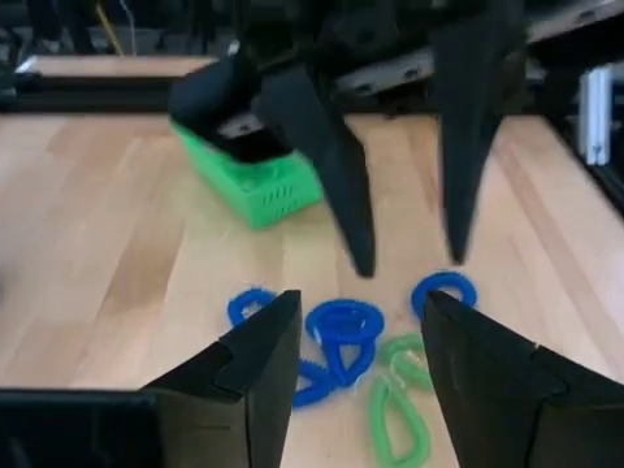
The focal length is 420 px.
The distance from the camera to pixel (104,365) exceeds that to pixel (229,133) by nine centimetres.
Of pixel (230,169) and pixel (48,44), the lower depth value goes to pixel (230,169).
The camera sees pixel (593,299) at a depth of thirty-four centimetres.
